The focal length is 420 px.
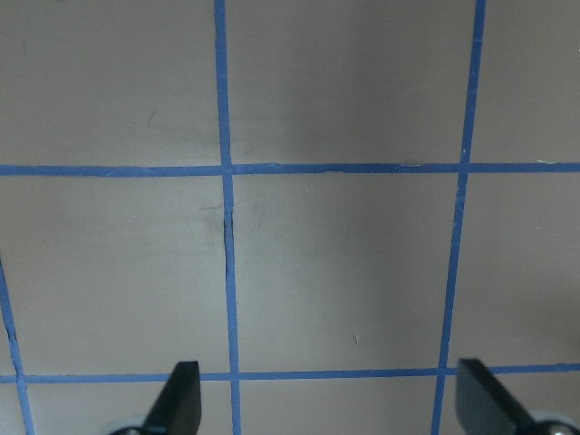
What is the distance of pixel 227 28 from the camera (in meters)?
0.39

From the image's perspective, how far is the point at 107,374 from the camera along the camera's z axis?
0.47 m

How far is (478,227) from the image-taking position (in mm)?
445

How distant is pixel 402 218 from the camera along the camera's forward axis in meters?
0.44

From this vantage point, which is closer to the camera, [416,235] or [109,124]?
[109,124]

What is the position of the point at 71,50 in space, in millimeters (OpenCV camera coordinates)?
(-205, -154, 385)

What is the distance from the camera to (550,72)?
40.6 cm

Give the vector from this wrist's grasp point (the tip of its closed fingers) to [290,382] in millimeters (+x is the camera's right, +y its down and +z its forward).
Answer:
(-16, 134, 325)

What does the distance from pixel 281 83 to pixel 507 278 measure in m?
0.32

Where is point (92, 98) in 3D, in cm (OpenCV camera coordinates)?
(-19.1, -11.2, 39.7)

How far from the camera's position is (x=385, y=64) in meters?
0.40

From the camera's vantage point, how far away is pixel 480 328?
47.6 centimetres

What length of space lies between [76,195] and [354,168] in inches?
11.06

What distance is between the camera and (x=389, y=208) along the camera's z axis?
0.44m

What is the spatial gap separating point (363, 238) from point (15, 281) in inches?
14.59

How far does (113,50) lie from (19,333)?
32.1cm

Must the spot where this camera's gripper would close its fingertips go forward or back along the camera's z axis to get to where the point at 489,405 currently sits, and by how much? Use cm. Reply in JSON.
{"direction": "back", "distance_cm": 4.0}

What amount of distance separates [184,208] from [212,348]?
6.41 inches

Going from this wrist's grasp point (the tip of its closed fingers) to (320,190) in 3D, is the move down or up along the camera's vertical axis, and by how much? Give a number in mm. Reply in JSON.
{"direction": "up", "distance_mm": 85}

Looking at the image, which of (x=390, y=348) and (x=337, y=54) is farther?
(x=390, y=348)

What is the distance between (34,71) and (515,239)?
509 mm

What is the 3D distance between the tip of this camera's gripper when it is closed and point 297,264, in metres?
0.29

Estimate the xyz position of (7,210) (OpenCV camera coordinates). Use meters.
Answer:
(-0.289, -0.006, 0.422)

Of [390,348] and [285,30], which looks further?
[390,348]

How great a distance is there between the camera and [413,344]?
0.48 m
